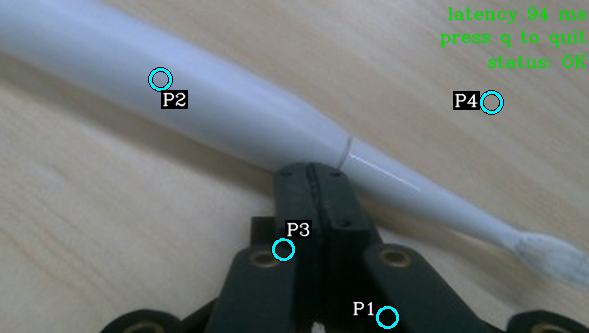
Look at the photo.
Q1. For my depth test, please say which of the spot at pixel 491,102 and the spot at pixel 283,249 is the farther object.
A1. The spot at pixel 491,102 is the more distant one.

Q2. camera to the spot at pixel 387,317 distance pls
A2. It's roughly 2.4in from the lens.

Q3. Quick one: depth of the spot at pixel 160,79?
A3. About 4.4in.

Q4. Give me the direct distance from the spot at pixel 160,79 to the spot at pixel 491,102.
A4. I'd say 5.0in.

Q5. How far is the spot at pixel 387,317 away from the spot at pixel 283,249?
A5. I'd say 0.9in.

